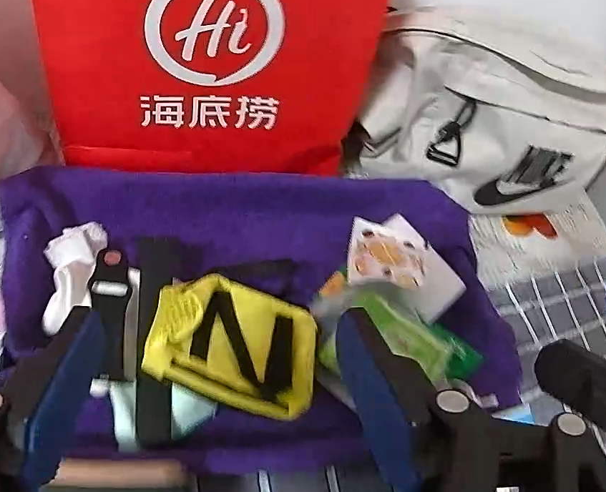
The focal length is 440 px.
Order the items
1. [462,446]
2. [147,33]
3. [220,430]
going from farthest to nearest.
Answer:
1. [220,430]
2. [147,33]
3. [462,446]

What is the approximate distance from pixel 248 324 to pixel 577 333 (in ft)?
1.090

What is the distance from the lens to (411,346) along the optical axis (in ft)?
0.893

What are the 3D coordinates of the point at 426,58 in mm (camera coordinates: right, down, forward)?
(103, -143, 317)

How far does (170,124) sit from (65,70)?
0.085 meters

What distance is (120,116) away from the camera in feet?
0.912

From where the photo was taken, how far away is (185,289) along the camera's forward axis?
9.67 inches

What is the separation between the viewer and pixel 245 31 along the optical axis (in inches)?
9.63

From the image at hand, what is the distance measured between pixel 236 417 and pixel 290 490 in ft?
0.191

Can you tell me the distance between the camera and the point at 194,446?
23.4 centimetres

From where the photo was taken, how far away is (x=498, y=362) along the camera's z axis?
0.950 feet

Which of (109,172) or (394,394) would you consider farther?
(109,172)

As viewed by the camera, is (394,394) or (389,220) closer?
(394,394)

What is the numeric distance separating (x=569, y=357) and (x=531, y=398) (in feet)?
0.795

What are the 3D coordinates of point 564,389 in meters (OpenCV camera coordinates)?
(0.085, 0.047, 0.117)

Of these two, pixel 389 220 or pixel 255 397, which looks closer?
pixel 255 397

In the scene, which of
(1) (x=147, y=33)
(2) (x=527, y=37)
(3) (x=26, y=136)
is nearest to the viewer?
(1) (x=147, y=33)

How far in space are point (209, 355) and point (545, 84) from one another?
0.364 meters

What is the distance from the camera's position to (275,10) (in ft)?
0.778

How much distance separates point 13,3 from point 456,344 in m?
0.434

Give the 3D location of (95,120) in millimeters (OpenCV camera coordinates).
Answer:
(-145, -88, 276)

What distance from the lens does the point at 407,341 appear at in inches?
10.77

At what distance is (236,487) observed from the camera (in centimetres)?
23.4
